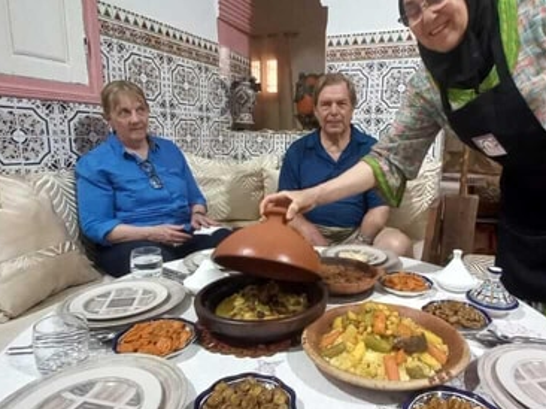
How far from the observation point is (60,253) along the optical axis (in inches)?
71.4

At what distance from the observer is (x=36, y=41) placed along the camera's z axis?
2.18 m

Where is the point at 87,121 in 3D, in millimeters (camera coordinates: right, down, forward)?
(-1016, -464, 2429)

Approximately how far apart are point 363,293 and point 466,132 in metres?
0.55

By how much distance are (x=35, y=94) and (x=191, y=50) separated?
1.22 meters

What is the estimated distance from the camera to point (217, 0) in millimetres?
3269

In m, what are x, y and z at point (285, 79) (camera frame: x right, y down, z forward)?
(0.25, -1.90, 6.15)

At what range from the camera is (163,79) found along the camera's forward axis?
285 centimetres

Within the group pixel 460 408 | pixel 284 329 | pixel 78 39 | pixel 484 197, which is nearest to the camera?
pixel 460 408

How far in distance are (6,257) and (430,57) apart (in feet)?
5.44

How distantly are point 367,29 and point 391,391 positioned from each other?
2.58 m

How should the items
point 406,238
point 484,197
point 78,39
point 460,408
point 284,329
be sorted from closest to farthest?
point 460,408 → point 284,329 → point 406,238 → point 78,39 → point 484,197

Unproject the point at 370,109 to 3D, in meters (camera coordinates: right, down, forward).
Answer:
(0.72, -0.68, 2.81)

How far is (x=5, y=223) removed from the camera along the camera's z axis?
1.71 m

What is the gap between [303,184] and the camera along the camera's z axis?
7.09ft

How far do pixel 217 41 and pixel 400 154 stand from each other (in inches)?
98.6

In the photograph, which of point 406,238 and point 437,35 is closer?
point 437,35

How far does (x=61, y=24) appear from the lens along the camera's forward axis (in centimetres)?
227

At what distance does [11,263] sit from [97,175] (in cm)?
60

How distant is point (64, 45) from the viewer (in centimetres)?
229

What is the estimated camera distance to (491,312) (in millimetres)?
952

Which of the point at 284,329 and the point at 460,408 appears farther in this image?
the point at 284,329

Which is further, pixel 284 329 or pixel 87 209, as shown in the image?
pixel 87 209
